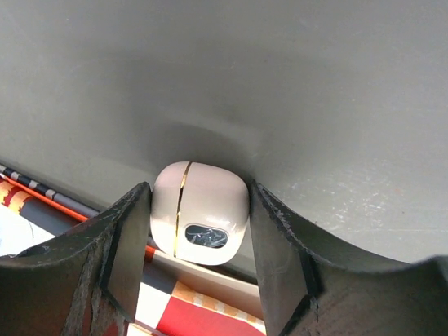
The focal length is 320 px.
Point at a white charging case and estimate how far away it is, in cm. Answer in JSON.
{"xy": [201, 200], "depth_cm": 13.4}
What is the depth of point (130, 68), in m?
0.14
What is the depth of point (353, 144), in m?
0.13
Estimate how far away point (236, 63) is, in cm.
12.3
